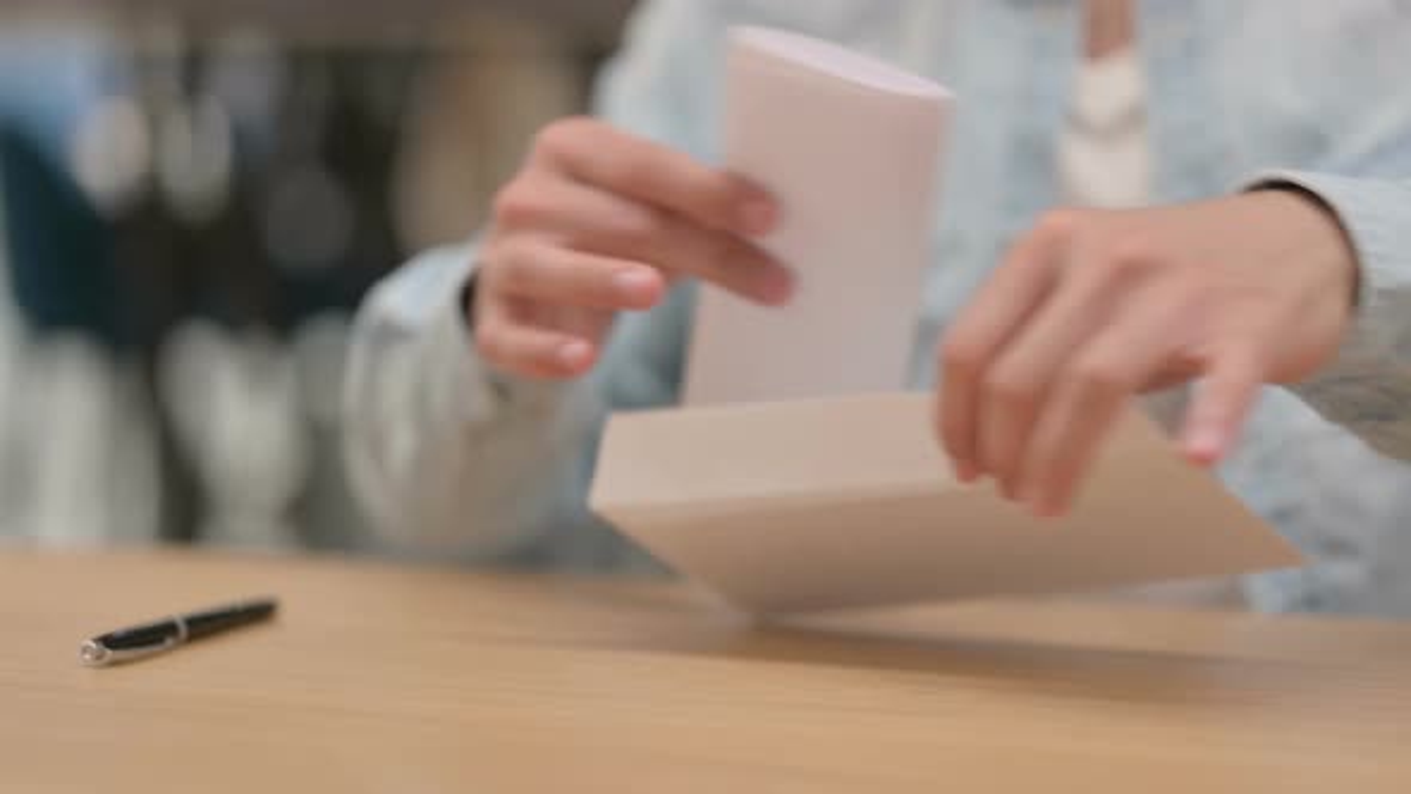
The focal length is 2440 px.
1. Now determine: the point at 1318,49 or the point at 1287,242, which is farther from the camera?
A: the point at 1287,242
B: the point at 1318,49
B
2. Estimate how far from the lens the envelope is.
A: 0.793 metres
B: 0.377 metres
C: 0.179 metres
A
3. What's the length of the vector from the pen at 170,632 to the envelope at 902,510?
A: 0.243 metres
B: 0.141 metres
A
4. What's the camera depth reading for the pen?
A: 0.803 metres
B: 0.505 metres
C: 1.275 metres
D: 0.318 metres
A
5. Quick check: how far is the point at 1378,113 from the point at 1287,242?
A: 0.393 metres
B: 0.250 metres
A
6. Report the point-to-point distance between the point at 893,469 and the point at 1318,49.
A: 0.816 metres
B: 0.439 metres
B
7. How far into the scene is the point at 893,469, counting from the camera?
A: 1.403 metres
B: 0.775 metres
B
